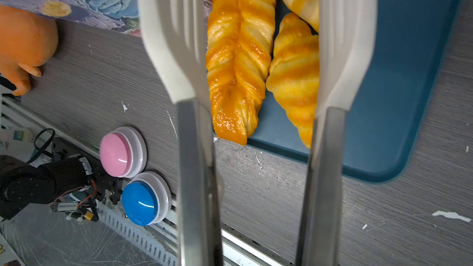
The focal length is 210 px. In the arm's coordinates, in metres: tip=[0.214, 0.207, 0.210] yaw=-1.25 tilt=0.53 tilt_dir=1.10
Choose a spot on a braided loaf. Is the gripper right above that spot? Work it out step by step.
Braided loaf: at (238, 40)
Spot straight below the gripper: (316, 150)
Offset right in the picture ~ -0.092 m
Offset up in the picture ~ 0.129 m
Picture right, in the arm's axes = (cos(yaw), sin(yaw)) = (cos(-1.25), sin(-1.25)) = (0.315, -0.949)
Picture up, in the arm's axes = (-sin(yaw), cos(yaw)) = (0.949, 0.315)
Move = offset right * picture right + offset up * picture up = -0.092 * (0.315, -0.949) + 0.129 * (0.949, 0.315) = (0.093, 0.128) m
New position = tip + move = (0.214, 0.207) + (0.093, 0.128) = (0.307, 0.335) m
Length of the move = sqrt(0.093**2 + 0.128**2) = 0.158 m
Lined up (within 0.02 m)? 0.158 >= 0.02, so no
